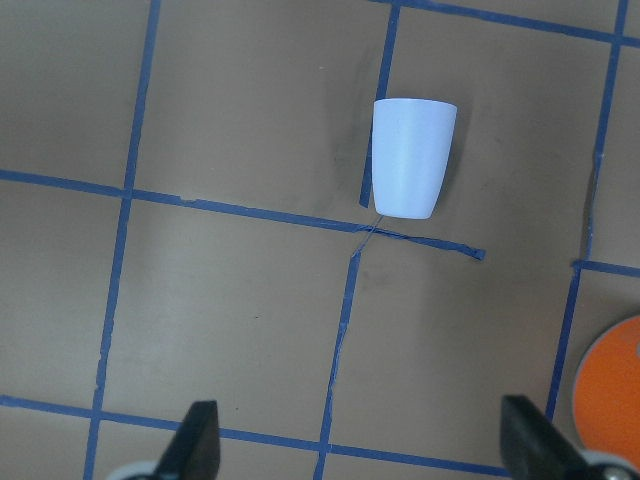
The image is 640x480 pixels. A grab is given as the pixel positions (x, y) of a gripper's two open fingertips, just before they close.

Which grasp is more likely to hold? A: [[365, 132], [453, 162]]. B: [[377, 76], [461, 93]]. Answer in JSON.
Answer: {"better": "A", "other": "misses"}

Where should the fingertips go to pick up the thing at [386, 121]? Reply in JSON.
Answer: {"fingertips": [[362, 157], [454, 168]]}

